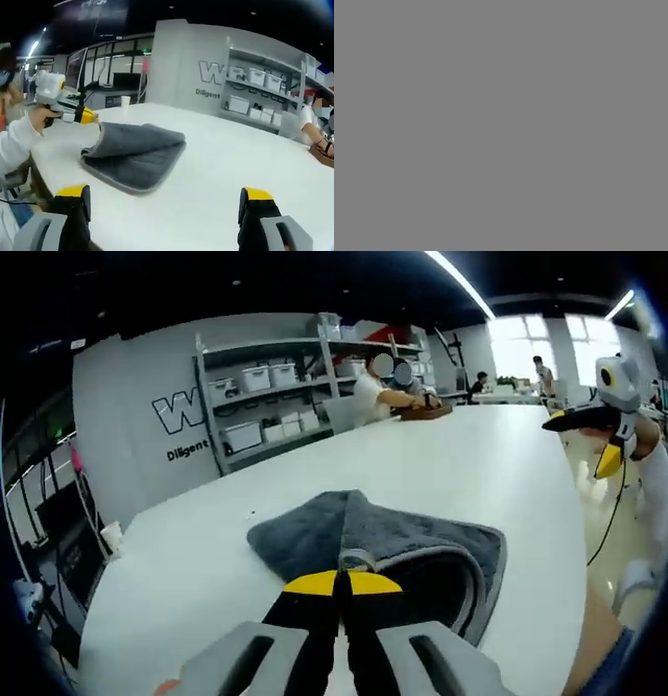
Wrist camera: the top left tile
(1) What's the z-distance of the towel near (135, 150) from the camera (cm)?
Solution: 35.9 cm
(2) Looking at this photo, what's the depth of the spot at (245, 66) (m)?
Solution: 2.228 m
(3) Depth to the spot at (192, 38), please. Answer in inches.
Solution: 99.3 in
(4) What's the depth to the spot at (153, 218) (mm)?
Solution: 185 mm
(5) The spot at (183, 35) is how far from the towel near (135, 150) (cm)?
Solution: 300.6 cm
